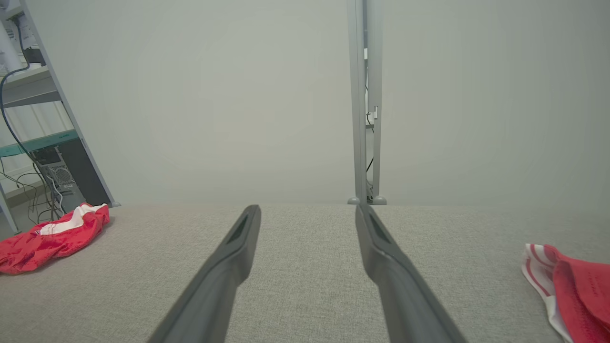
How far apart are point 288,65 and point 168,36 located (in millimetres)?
357

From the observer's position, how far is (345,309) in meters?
0.220

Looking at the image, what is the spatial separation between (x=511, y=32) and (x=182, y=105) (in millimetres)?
869

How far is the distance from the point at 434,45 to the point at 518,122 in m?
0.270

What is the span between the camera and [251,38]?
2.038ft

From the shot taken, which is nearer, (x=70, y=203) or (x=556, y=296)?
(x=556, y=296)

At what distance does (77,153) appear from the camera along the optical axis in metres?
1.247

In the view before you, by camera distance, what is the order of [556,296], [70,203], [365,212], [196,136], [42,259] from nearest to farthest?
[365,212]
[556,296]
[42,259]
[196,136]
[70,203]

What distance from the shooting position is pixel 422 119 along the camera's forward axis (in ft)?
1.977

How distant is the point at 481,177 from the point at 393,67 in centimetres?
37.0

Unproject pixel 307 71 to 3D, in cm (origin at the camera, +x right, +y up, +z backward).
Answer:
(1.1, 26.1, -62.2)

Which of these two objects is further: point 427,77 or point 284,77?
point 284,77

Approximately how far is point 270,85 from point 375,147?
34.2 cm

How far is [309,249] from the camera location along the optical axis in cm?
31.0

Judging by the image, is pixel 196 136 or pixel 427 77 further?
pixel 196 136

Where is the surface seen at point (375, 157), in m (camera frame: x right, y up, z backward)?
(0.205, 0.036, -0.673)

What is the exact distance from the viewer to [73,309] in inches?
10.10

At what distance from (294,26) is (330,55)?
0.116 m

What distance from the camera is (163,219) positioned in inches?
17.95

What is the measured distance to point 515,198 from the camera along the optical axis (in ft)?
1.986

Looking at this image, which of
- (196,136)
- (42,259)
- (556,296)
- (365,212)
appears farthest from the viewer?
(196,136)

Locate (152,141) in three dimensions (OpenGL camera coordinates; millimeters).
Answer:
(-522, 98, -807)

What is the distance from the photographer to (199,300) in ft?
0.198
